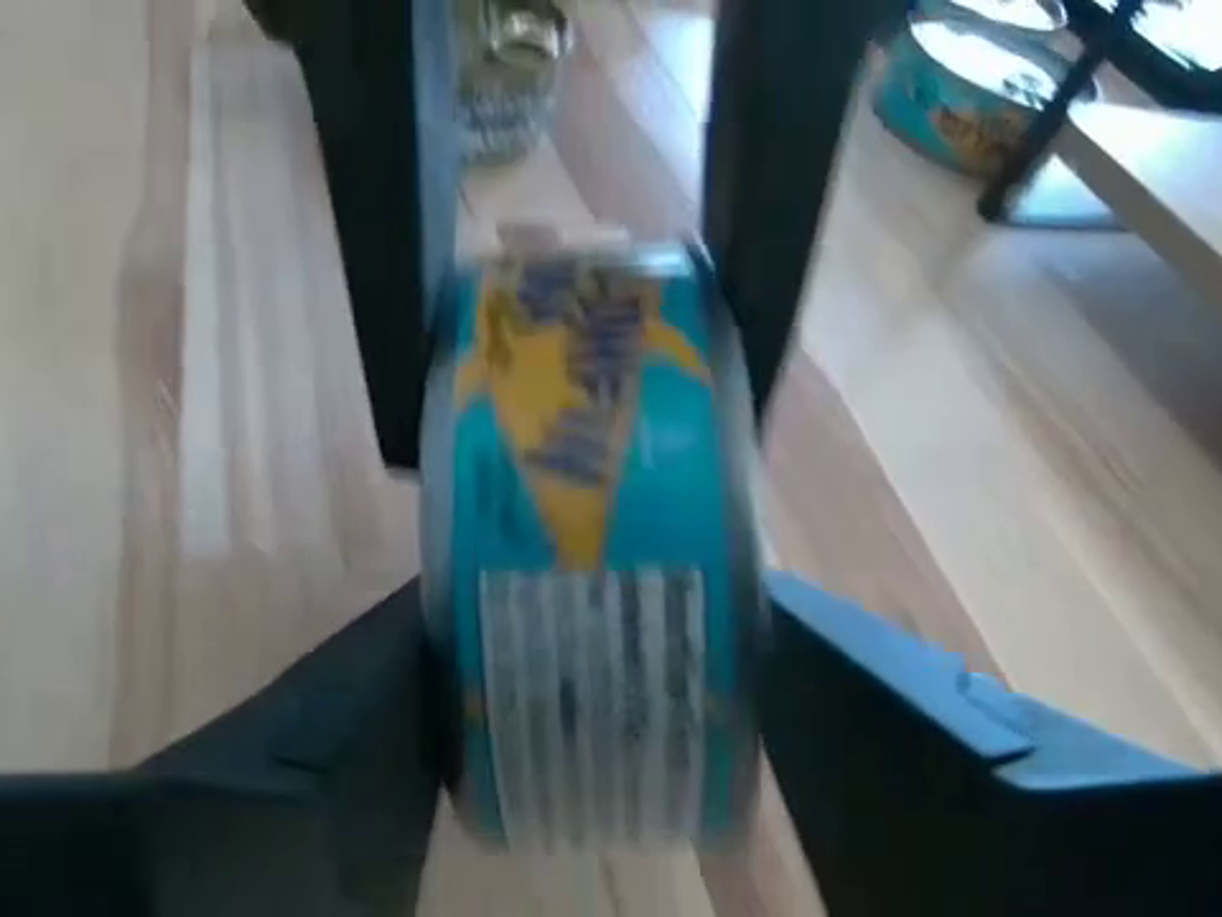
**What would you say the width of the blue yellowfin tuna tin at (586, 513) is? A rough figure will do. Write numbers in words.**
thirty-three millimetres

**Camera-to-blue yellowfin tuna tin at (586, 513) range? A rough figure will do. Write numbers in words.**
eighty millimetres

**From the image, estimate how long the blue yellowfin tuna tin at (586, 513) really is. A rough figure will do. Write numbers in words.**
sixty-five millimetres

